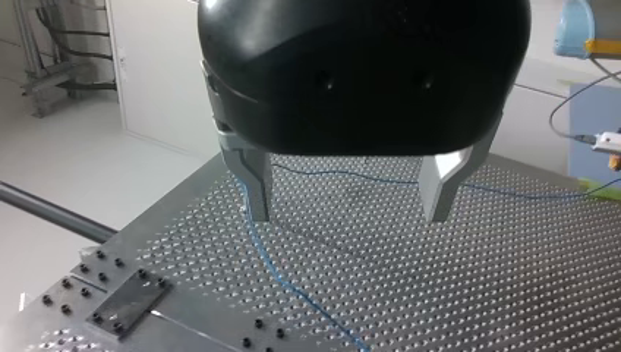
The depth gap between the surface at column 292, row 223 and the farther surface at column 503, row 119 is 686 millimetres.
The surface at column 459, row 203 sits 843 millimetres from the camera.
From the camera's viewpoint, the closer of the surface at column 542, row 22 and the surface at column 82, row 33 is the surface at column 542, row 22.
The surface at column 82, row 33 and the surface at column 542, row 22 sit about 1957 millimetres from each other.
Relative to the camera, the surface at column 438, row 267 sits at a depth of 689 millimetres.
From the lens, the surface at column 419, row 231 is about 757 millimetres away.
